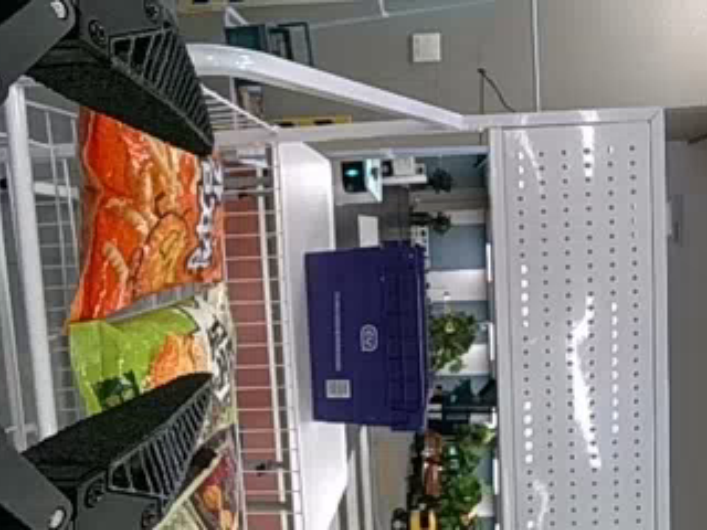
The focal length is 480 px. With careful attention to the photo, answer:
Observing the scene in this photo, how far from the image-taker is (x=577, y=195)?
0.509 metres

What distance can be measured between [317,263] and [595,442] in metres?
0.976

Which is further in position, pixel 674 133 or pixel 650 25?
pixel 674 133

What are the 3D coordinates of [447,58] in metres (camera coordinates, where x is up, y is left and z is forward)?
(0.942, -0.430, 2.141)

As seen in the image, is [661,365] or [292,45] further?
[292,45]

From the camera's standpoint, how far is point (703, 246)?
8.365ft

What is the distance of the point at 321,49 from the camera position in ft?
7.419

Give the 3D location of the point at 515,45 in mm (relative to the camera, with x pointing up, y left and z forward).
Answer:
(983, -726, 2065)

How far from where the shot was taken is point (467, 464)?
5.931 meters

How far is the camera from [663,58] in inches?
76.20

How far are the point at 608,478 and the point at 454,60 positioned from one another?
1.998 m

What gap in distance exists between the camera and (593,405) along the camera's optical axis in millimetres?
529

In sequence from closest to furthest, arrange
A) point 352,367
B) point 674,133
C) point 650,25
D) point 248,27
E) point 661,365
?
point 661,365, point 352,367, point 248,27, point 650,25, point 674,133

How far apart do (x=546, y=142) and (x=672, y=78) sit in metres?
1.966

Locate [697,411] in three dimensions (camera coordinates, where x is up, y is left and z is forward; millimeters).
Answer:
(-871, -2028, 2629)

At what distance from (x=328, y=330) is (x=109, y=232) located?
1081mm

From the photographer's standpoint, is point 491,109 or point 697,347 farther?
point 697,347

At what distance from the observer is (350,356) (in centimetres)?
138.9

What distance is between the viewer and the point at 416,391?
4.384 ft

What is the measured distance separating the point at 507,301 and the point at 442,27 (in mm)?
1953

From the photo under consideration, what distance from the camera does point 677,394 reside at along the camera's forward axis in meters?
2.847

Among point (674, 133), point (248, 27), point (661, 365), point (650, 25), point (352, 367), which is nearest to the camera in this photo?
point (661, 365)

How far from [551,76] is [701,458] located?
2.341 meters
